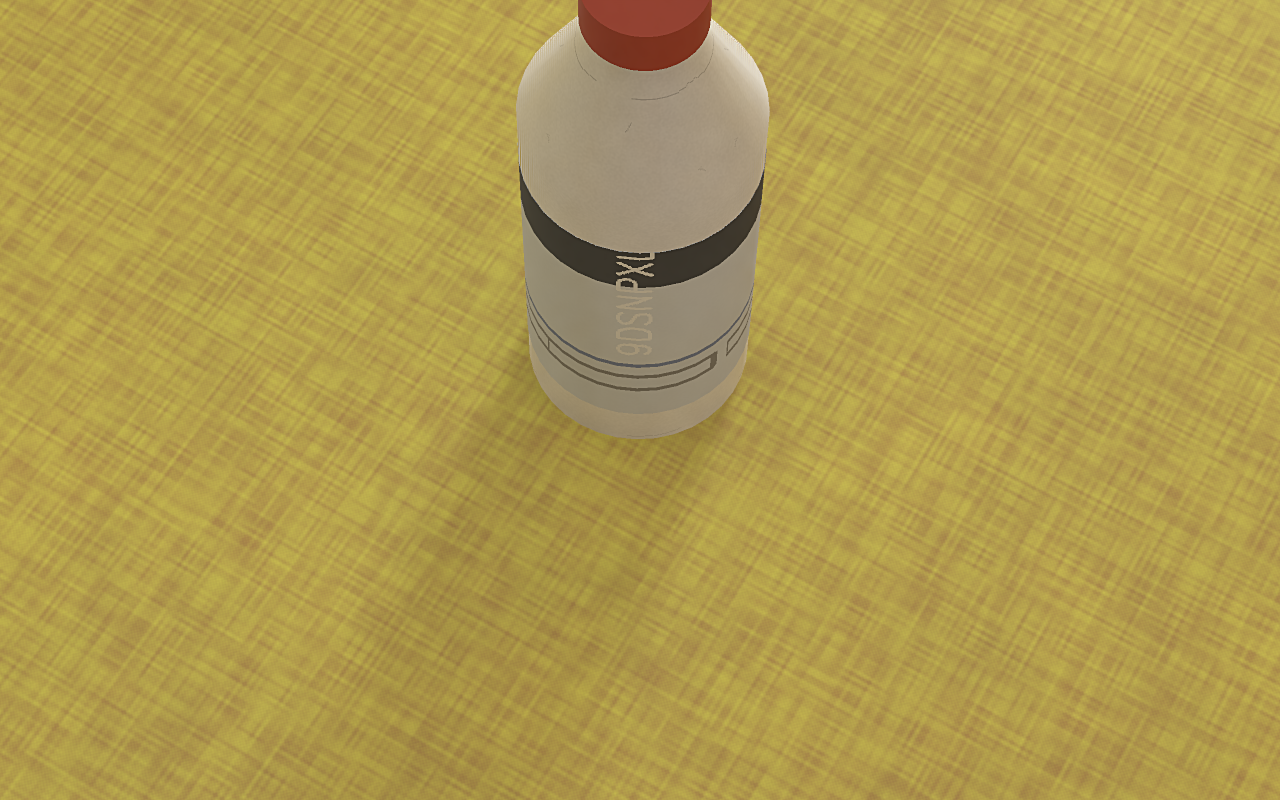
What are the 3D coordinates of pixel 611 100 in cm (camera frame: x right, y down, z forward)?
(-0.6, -6.8, 60.8)

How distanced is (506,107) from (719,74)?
0.557 feet

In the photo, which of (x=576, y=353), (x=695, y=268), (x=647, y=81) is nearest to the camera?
(x=647, y=81)

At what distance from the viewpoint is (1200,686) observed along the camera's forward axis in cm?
69.4

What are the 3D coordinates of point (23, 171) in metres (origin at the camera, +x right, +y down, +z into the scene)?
(-0.175, -0.065, 0.763)

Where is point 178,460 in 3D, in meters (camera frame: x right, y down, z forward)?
(-0.124, 0.016, 0.721)

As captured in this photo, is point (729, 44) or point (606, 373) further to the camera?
point (606, 373)

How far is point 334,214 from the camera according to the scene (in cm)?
75.7

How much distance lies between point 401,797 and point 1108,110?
0.939ft

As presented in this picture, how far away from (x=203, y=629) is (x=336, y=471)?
5.6cm

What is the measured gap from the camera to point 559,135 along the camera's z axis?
621 millimetres

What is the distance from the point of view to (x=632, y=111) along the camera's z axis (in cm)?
60.8

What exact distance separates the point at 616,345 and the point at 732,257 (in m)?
0.041

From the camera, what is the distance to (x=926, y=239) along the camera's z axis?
2.478 ft

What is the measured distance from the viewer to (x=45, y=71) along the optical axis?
77.9 centimetres

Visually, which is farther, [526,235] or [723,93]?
[526,235]

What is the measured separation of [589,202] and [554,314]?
0.065 meters

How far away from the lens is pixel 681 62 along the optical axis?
60.3 centimetres

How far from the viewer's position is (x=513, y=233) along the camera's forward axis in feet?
2.477

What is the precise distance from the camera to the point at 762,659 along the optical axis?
2.283 feet

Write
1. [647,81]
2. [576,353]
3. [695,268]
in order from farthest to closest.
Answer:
[576,353], [695,268], [647,81]

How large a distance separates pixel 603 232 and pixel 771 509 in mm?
116
